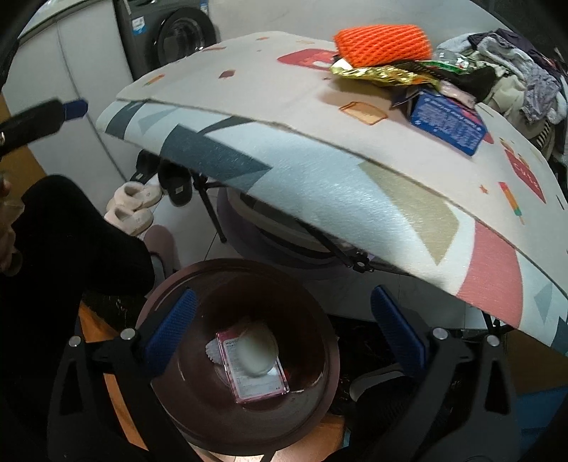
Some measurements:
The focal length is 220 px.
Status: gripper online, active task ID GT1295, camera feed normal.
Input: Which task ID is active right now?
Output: Task ID GT1295
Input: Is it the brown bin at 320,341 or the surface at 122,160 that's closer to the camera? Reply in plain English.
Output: The brown bin at 320,341 is closer to the camera.
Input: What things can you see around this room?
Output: I can see an ironing board with colourful packages on it, a round brown bin, some footwear, a pile of clothes and a front-loading washing machine.
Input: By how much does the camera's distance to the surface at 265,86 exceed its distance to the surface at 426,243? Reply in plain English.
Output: 4.0 inches, approximately.
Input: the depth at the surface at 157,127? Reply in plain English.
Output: The camera is 7.4 inches from the surface at 157,127.
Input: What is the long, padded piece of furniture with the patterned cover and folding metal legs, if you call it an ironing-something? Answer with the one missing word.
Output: Board
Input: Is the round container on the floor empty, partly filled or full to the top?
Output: It is partly filled, with just a few items at the bottom.
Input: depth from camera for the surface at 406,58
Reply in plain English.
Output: It's about 6.8 inches away.
